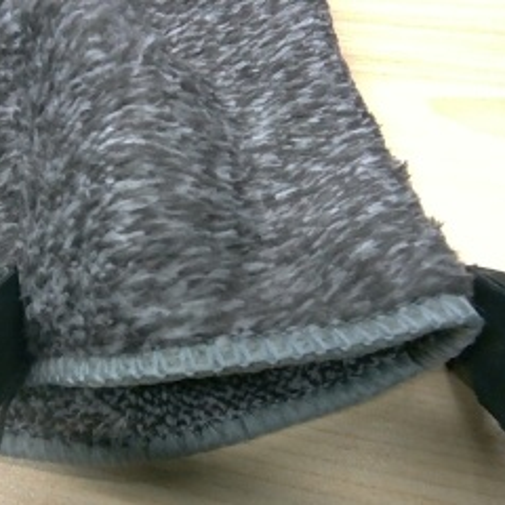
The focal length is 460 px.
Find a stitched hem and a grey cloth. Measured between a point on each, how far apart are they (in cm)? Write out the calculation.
Stitched hem: pixel (442, 312), depth ≈ 7.2 cm
Grey cloth: pixel (142, 154), depth ≈ 7.2 cm
Difference in the image plane ≈ 5.4 cm
Depth difference = 7.2 - 7.2 = 0.0 cm
Straight-line distance = √(difference in the image plane² + depth difference²) = √(5.4² + 0.0²) = 5.4 cm
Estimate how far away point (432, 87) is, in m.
0.137
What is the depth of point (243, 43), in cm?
11.6
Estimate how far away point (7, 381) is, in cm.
7.2
